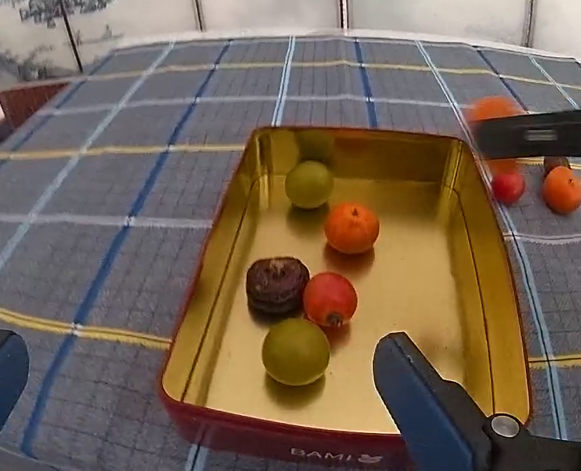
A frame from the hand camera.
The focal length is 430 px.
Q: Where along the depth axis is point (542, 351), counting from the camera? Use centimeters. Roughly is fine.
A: 24
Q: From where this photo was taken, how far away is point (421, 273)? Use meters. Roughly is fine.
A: 0.29
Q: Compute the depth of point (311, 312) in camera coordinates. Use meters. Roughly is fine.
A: 0.24
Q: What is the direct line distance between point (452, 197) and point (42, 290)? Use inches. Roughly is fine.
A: 13
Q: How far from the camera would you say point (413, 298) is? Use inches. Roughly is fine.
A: 11
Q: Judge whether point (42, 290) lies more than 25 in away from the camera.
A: no
